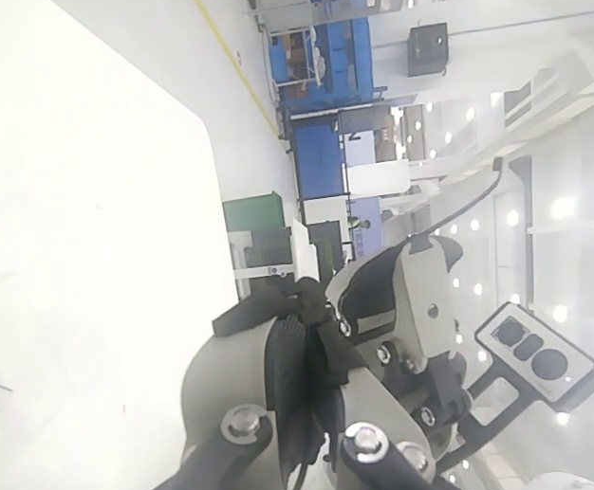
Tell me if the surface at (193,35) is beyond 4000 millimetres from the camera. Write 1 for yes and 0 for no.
0
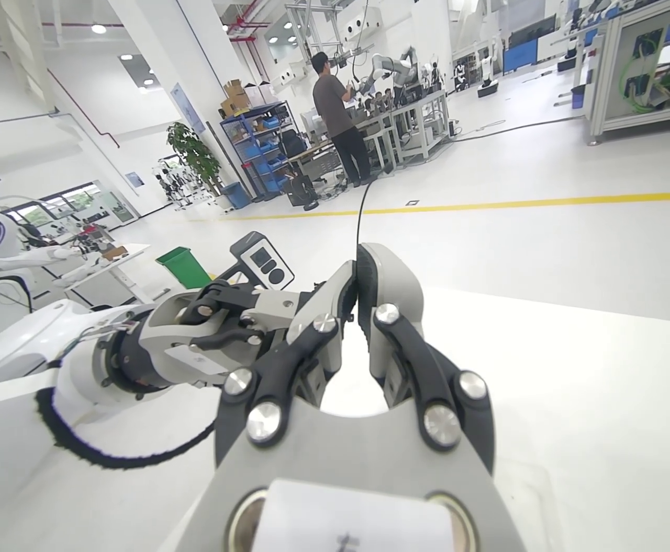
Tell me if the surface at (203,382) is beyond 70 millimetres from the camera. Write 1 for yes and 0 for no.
1
